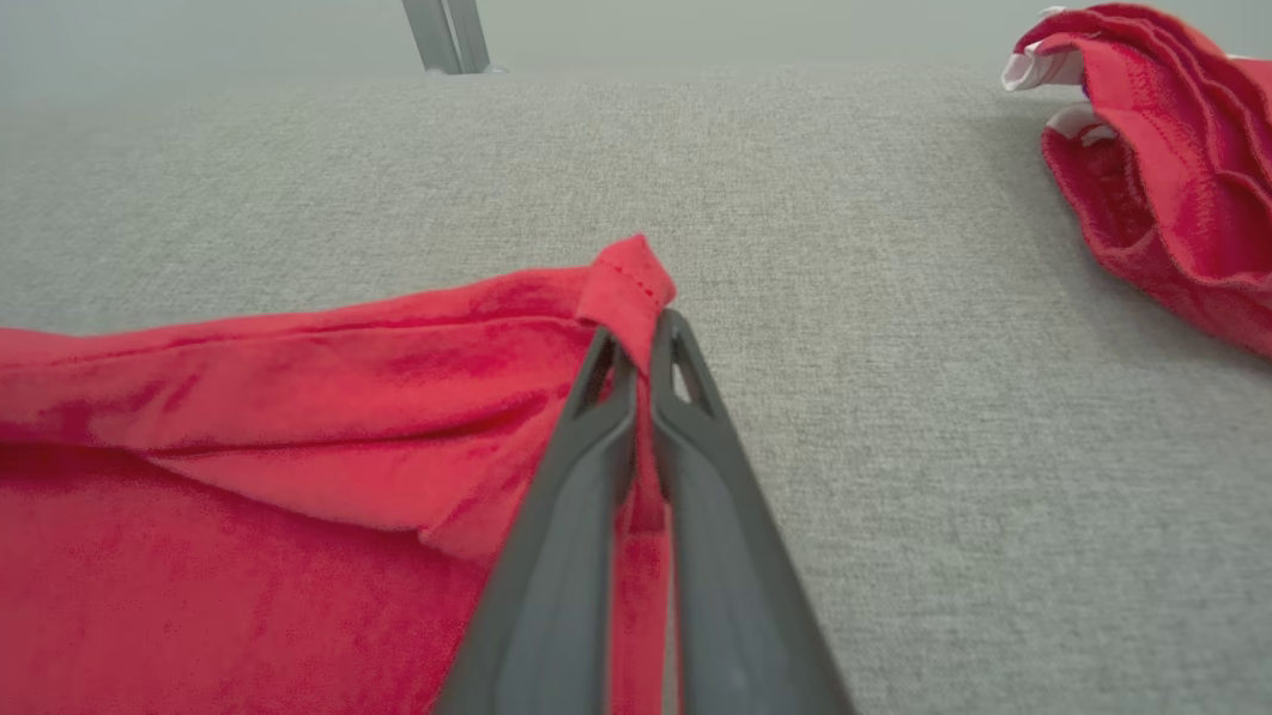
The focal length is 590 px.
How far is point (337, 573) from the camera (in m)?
0.128
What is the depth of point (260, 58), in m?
0.663
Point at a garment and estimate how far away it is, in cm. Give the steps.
Location: (1215, 156)
Opposite edges: (1167, 306), (1268, 61)
Size in pixels = √((1268 - 1167)² + (306 - 61)²) = 265 px
Real size ≈ 6.9 cm
Depth = focal length · real size / size in pixels = 590 · 6.9 / 265 = 15.4 cm
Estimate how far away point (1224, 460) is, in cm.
13.5
